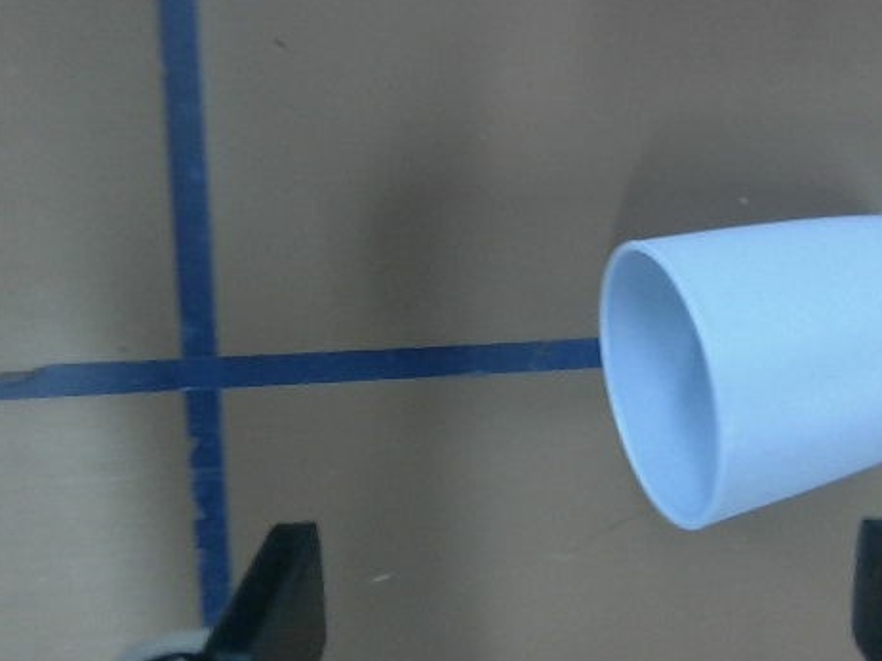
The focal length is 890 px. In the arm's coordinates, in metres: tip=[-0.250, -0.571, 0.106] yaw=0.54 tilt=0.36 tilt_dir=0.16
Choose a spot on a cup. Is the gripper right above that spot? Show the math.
Cup: pixel (793, 355)
Spot straight below the gripper: (439, 343)
Gap right in the image ≈ 0.073 m
Gap up in the image ≈ 0.012 m
Image right, in the arm's axes = (cos(yaw), sin(yaw)) = (cos(0.54), sin(0.54)) = (0.858, 0.514)
Image up, in the arm's axes = (-sin(yaw), cos(yaw)) = (-0.514, 0.858)
Move = gap right × image right + gap up × image up = 0.073 × (0.858, 0.514) + 0.012 × (-0.514, 0.858) = (0.056, 0.048) m
New position = tip + move = (-0.250, -0.571) + (0.056, 0.048) = (-0.194, -0.523) m
Length of the move = √(0.056² + 0.048²) = 0.074 m
Lined up (within 0.02 m)? 0.074 ≥ 0.02, so no
